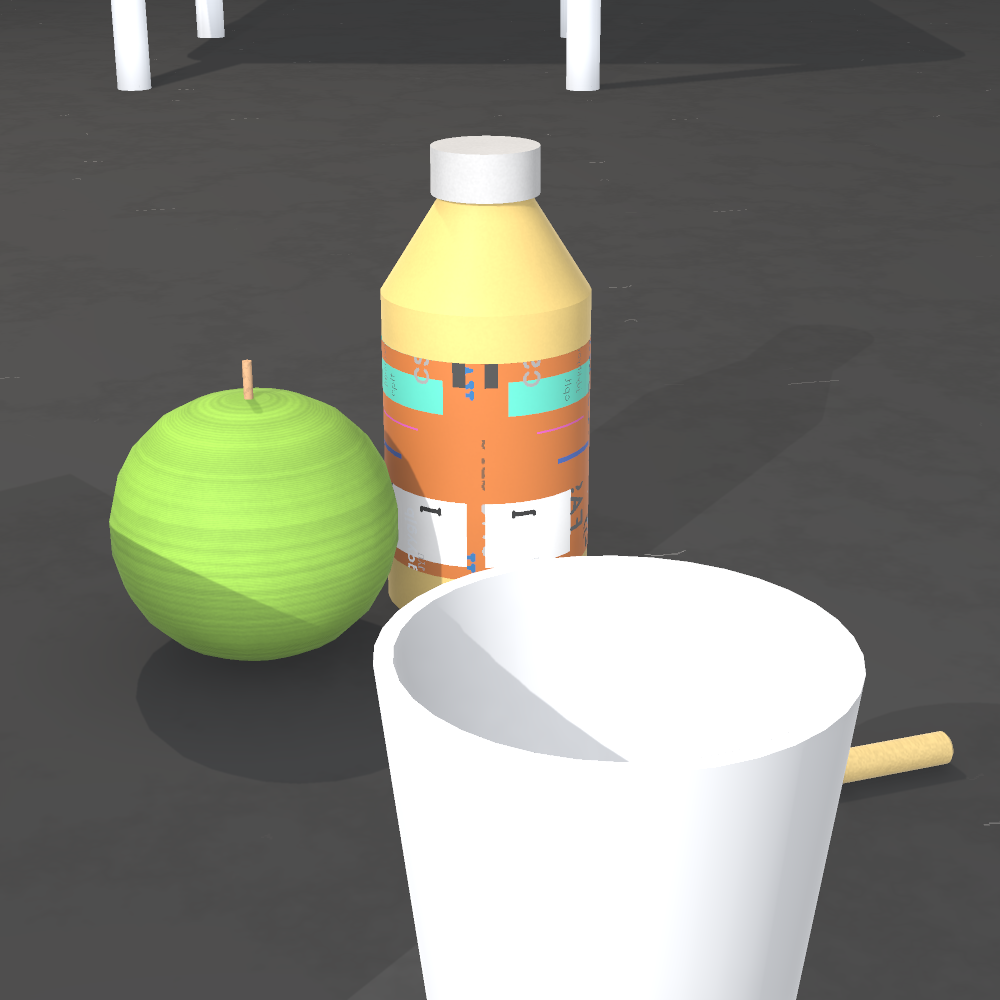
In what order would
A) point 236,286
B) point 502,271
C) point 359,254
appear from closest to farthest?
point 502,271 → point 236,286 → point 359,254

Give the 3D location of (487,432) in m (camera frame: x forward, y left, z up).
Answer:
(0.478, 0.003, 0.018)

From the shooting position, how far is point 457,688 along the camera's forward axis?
29.3cm

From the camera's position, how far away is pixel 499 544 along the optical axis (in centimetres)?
49.0

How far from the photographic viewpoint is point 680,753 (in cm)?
30.5

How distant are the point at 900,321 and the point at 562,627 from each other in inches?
21.24

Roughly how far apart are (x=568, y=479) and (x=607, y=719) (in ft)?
0.63

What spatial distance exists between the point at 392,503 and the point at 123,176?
2.373ft

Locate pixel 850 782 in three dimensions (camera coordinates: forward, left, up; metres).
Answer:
(0.420, -0.083, -0.067)

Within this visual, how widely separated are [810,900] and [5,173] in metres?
0.99

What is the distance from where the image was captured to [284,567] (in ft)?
1.46

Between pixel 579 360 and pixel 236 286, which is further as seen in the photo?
pixel 236 286

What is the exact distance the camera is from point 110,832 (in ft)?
1.31

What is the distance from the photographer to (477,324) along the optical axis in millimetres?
467

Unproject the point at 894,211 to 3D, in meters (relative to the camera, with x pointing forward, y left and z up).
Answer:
(1.028, -0.229, 0.168)

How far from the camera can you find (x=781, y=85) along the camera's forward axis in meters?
1.51

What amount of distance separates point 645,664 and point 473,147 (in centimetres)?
21.4

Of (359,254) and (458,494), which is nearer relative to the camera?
(458,494)

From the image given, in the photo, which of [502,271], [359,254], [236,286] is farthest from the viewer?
[359,254]

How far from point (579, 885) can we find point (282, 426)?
0.762ft

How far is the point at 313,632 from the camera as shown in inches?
18.11

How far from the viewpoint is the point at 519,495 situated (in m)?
0.49
